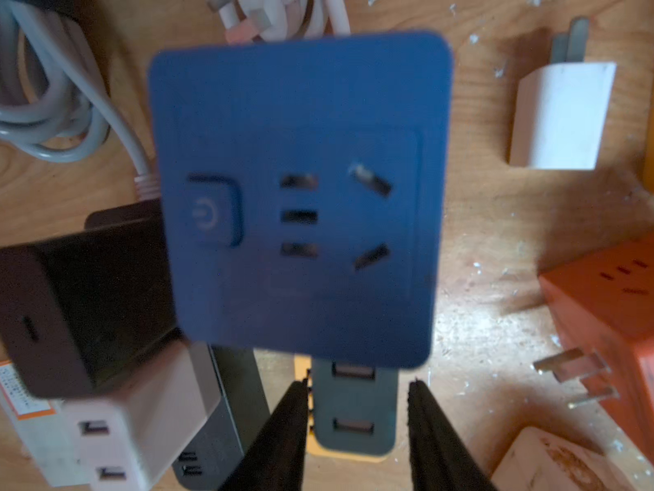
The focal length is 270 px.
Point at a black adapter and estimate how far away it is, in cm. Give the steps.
Pixel: (70, 310)
Endpoints: (63, 236), (114, 389)
Size in the image = √((114 − 63)² + (389 − 236)²) = 161 px
Real size ≈ 5.2 cm
Distance from the camera = focal length × real size ÷ size in the image = 270 × 5.2 ÷ 161 = 8.7 cm
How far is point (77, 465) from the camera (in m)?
0.19
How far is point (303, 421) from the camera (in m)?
0.09
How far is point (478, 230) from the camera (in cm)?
13.8
